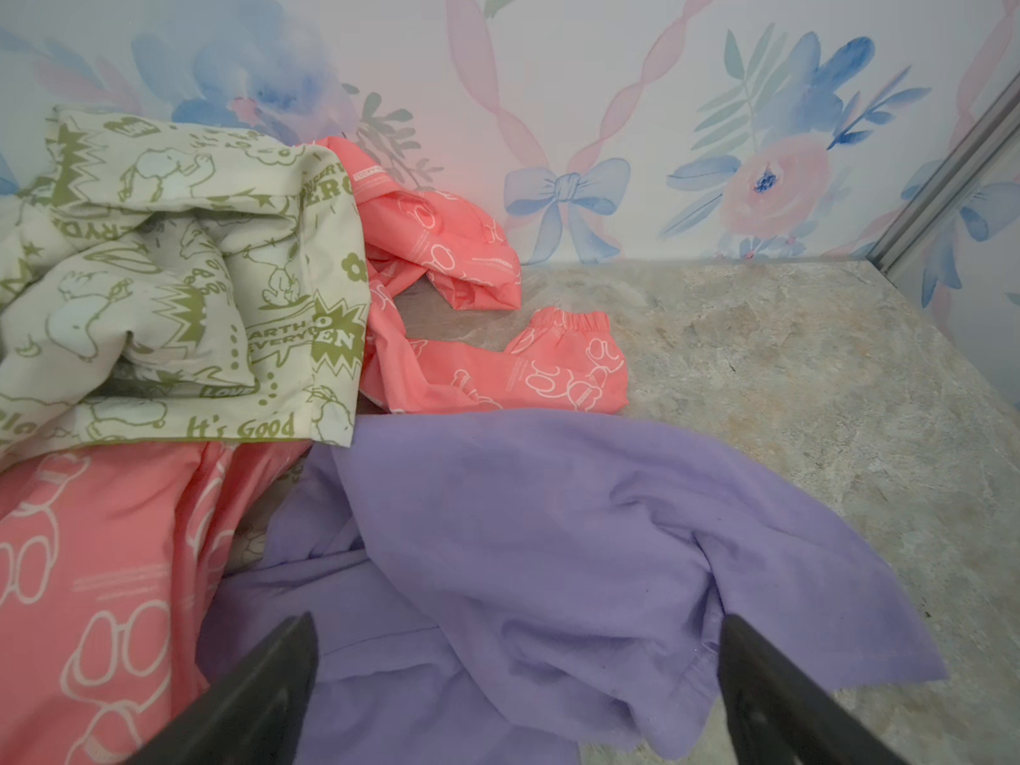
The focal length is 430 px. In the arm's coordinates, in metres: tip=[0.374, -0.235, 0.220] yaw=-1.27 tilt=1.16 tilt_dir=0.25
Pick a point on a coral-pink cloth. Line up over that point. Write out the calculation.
Coral-pink cloth: at (66, 577)
Where the gripper would land: (472, 719)
Offset right in the image ≈ -0.177 m
Offset up in the image ≈ 0.039 m
Image right, in the arm's axes = (cos(yaw), sin(yaw)) = (cos(-1.27), sin(-1.27)) = (0.296, -0.955)
Image up, in the arm's axes = (-sin(yaw), cos(yaw)) = (0.955, 0.296)
Move = offset right × image right + offset up × image up = -0.177 × (0.296, -0.955) + 0.039 × (0.955, 0.296) = (-0.015, 0.181) m
Goal = tip + move = (0.374, -0.235) + (-0.015, 0.181) = (0.359, -0.054) m
Distance to move = √((-0.015)² + 0.181²) = 0.182 m
Already lined up (within 0.02 m)? 0.182 ≥ 0.02, so no
